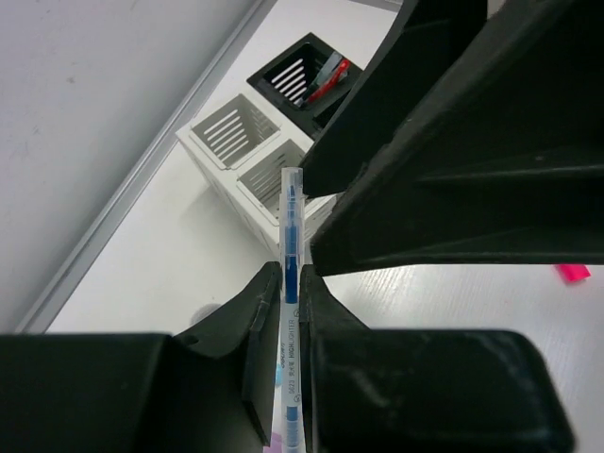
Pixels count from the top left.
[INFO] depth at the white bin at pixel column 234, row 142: 49.2 centimeters
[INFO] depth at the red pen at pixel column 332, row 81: 42.4 centimeters
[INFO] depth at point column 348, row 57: 60.7 centimeters
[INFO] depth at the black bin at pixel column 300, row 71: 48.3 centimeters
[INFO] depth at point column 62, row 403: 3.1 centimeters
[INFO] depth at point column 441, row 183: 8.7 centimeters
